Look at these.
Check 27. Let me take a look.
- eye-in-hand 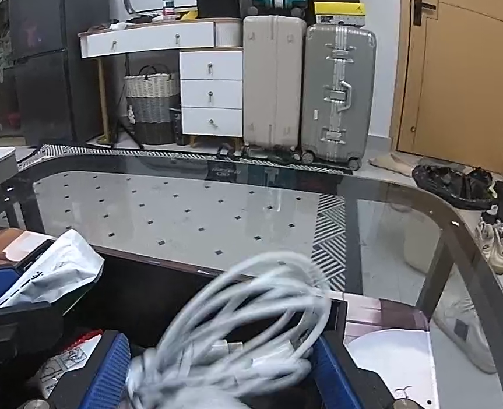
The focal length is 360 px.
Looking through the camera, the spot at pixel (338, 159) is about 1.8 m away.
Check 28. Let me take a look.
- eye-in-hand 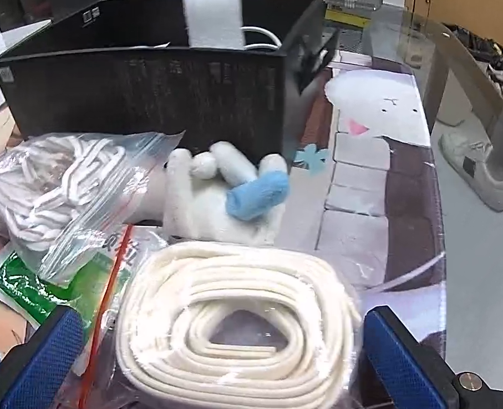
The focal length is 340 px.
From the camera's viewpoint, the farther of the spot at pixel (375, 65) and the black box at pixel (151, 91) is the spot at pixel (375, 65).
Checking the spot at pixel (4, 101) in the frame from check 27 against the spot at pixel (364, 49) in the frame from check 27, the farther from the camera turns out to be the spot at pixel (4, 101) in the frame from check 27.
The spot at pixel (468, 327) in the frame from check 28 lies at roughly 0.5 m from the camera.
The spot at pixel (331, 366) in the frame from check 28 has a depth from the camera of 0.1 m.
